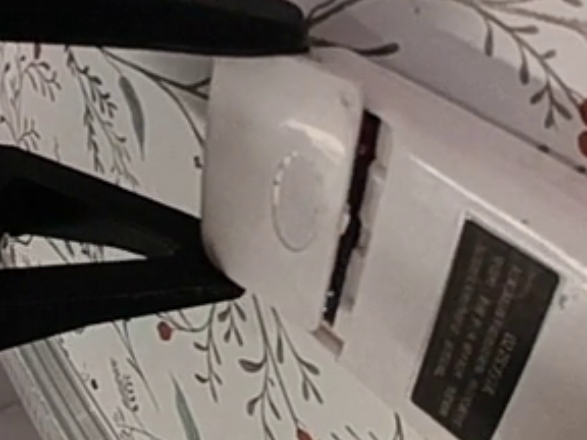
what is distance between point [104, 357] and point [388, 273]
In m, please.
0.211 m
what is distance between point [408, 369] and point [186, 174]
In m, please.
0.103 m
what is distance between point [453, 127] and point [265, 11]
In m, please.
0.036 m
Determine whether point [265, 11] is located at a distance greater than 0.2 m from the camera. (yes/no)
no
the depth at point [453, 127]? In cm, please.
10.4 cm
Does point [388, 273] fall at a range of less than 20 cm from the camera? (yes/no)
yes
